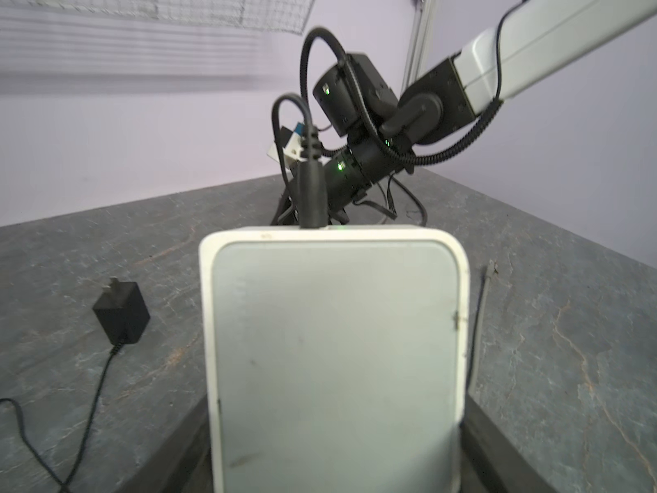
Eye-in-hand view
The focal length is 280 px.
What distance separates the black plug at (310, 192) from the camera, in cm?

8.0 centimetres or so.

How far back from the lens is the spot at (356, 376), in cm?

I'd say 7.4 centimetres.

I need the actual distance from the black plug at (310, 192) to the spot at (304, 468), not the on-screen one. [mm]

It's about 71 millimetres.

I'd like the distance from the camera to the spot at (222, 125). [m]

About 0.571 metres from the camera.

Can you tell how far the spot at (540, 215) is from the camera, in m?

Its depth is about 0.652 metres.

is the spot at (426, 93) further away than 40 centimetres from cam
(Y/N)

N

